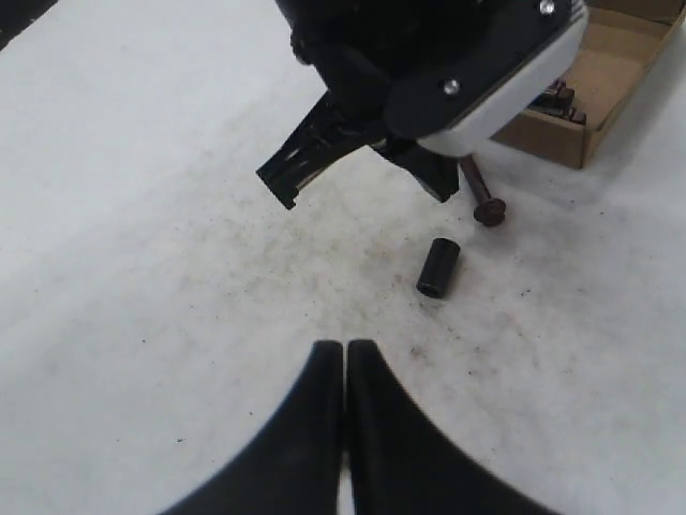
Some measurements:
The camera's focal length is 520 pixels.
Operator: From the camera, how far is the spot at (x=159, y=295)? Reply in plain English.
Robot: From where the picture was taken, the spot at (x=159, y=295) is about 38.5 cm away.
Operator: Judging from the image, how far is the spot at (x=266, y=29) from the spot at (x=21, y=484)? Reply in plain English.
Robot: The straight-line distance between the spot at (x=266, y=29) and the spot at (x=21, y=484) is 42.5 cm.
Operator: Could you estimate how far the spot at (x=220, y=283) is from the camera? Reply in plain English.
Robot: From the viewpoint of this photo, the spot at (x=220, y=283) is 37.5 cm away.
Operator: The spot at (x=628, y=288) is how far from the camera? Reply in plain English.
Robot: Relative to the camera, the spot at (x=628, y=288) sits at a depth of 29.5 cm.
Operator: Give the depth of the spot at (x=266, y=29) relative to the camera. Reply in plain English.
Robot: The camera sees the spot at (x=266, y=29) at a depth of 52.0 cm.
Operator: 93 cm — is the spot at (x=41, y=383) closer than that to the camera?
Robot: Yes.
